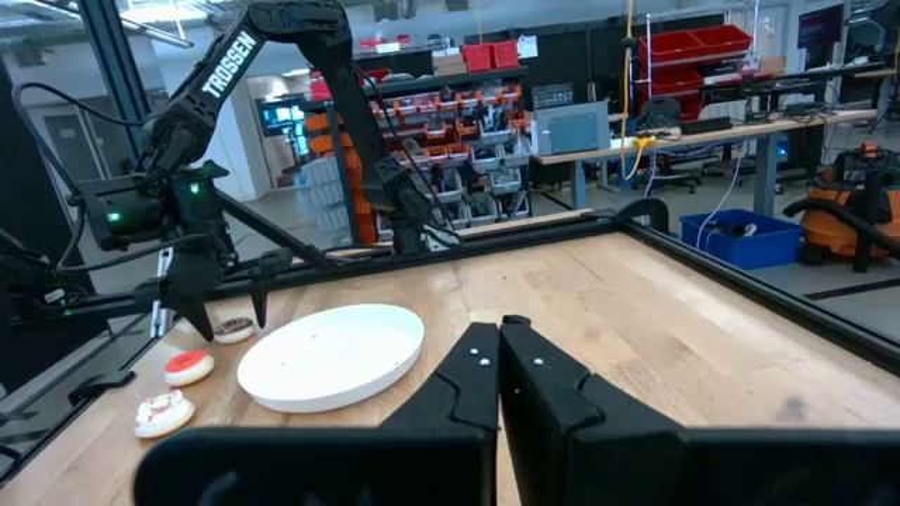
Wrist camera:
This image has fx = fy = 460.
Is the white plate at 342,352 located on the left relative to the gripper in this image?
Yes
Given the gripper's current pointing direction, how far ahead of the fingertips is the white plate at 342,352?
Looks like 33.2 centimetres.
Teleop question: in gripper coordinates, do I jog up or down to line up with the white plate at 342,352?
Move the gripper down.
